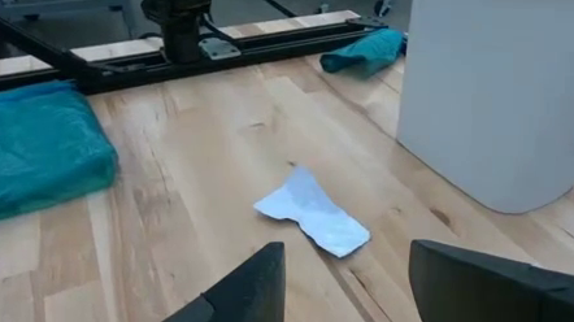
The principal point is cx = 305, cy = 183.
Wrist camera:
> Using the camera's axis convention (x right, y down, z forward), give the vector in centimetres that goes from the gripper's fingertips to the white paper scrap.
(-2.0, -0.1, 32.1)
